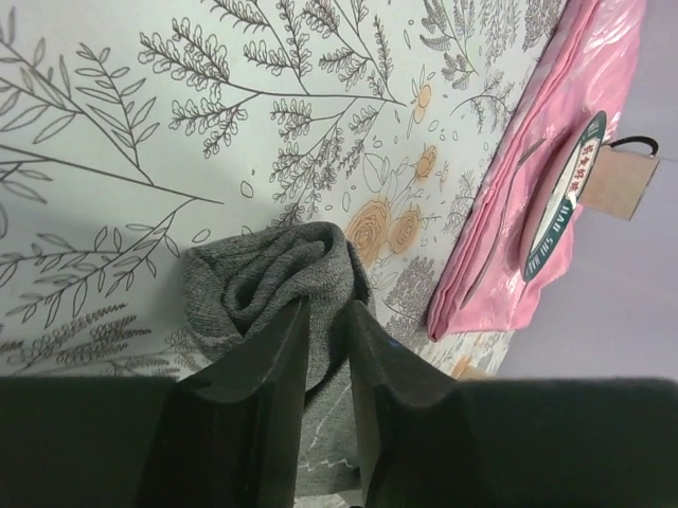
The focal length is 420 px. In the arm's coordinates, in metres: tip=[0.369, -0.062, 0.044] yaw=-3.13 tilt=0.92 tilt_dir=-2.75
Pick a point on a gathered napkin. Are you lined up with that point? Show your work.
Gathered napkin: pixel (241, 279)
Going straight down, the gripper lands at: (326, 308)
Gap right in the picture: about -0.022 m
Gap up in the picture: about 0.016 m
Picture right, in the arm's axes = (cos(yaw), sin(yaw)) = (cos(-3.13), sin(-3.13)) = (-1.000, -0.012)
Picture up, in the arm's axes = (-sin(yaw), cos(yaw)) = (0.012, -1.000)
Move = gap right * picture right + gap up * picture up = -0.022 * (-1.000, -0.012) + 0.016 * (0.012, -1.000) = (0.022, -0.016) m
Goal = tip + move = (0.369, -0.062) + (0.022, -0.016) = (0.391, -0.078) m
Length of the move = sqrt(0.022^2 + (-0.016)^2) = 0.027 m
Lined up (within 0.02 m)? 0.027 >= 0.02, so no
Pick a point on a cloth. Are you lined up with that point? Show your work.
Cloth: pixel (583, 76)
Going straight down, the gripper lands at: (326, 308)
Gap right in the picture: about 0.368 m
Gap up in the picture: about 0.033 m
Picture right, in the arm's axes = (cos(yaw), sin(yaw)) = (cos(-3.13), sin(-3.13)) = (-1.000, -0.012)
Picture up, in the arm's axes = (-sin(yaw), cos(yaw)) = (0.012, -1.000)
Move = gap right * picture right + gap up * picture up = 0.368 * (-1.000, -0.012) + 0.033 * (0.012, -1.000) = (-0.368, -0.037) m
Goal = tip + move = (0.369, -0.062) + (-0.368, -0.037) = (0.001, -0.099) m
Length of the move = sqrt((-0.368)^2 + (-0.037)^2) = 0.370 m
Lined up (within 0.02 m)? 0.370 >= 0.02, so no
